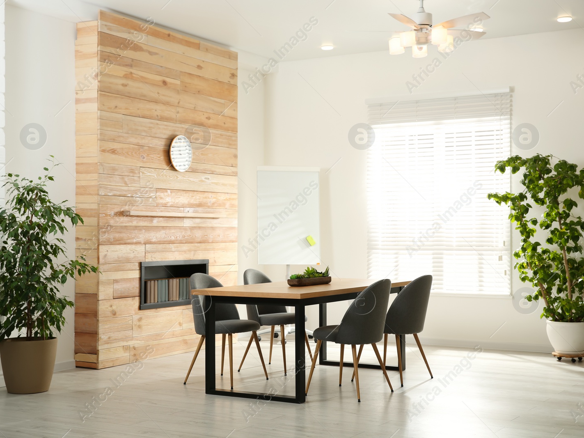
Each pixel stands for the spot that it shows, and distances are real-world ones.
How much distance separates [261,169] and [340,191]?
1.00 meters

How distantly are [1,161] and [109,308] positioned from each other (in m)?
1.54

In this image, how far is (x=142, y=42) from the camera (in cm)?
592

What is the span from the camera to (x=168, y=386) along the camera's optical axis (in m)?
4.77

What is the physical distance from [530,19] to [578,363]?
320 centimetres

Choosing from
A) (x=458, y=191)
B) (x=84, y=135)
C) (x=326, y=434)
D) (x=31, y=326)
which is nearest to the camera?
(x=326, y=434)

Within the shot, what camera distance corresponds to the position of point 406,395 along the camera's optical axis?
4481mm

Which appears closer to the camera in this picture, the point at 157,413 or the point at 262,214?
the point at 157,413

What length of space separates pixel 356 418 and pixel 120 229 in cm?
285

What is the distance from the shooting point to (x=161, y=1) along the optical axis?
18.6 feet

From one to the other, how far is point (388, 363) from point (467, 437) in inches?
87.2

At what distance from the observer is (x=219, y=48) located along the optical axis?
6850 millimetres

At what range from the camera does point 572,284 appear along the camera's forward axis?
19.9ft

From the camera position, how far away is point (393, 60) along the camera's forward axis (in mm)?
7206

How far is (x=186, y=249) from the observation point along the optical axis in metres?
6.40

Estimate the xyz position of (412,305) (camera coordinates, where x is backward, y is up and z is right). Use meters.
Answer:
(-4.81, -0.64, 0.89)

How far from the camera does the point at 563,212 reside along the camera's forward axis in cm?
603

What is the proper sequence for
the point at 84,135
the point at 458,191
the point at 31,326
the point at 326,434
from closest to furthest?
the point at 326,434, the point at 31,326, the point at 84,135, the point at 458,191

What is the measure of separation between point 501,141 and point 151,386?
4.25 meters

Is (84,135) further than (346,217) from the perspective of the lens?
No

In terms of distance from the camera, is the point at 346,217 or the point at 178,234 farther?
the point at 346,217

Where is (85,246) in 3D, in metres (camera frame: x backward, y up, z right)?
(-5.51, -0.23, -1.77)

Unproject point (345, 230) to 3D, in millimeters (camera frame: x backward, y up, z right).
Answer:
(-7439, -127, 617)
